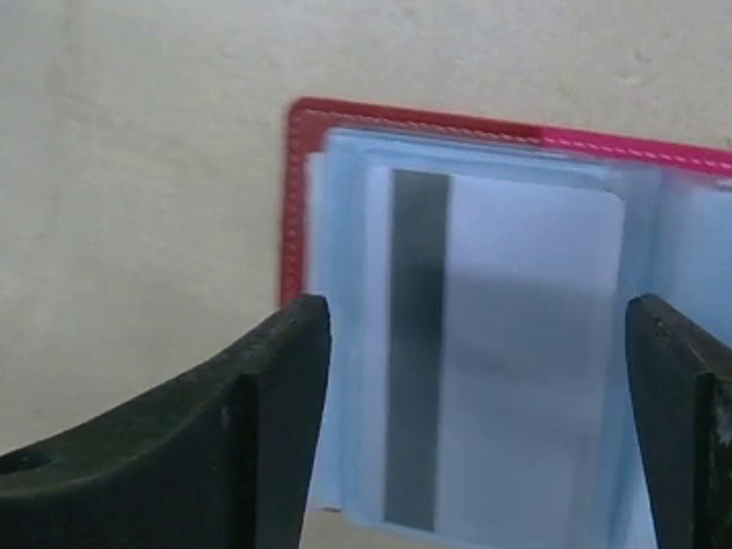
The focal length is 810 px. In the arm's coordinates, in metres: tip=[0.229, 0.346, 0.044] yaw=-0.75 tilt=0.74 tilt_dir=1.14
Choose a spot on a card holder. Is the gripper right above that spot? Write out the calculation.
Card holder: at (480, 252)
Going straight down, the gripper lands at: (503, 286)
Offset right in the picture ≈ -0.005 m
Offset up in the picture ≈ 0.007 m
Picture right, in the arm's axes = (cos(yaw), sin(yaw)) = (cos(-0.75), sin(-0.75)) = (0.732, -0.682)
Picture up, in the arm's axes = (-sin(yaw), cos(yaw)) = (0.682, 0.732)
Move = offset right × picture right + offset up × picture up = -0.005 × (0.732, -0.682) + 0.007 × (0.682, 0.732) = (0.001, 0.009) m
Goal = tip + move = (0.229, 0.346) + (0.001, 0.009) = (0.230, 0.355) m
Length of the move = √(0.001² + 0.009²) = 0.009 m
Lined up (within 0.02 m)? 0.009 < 0.02, so yes
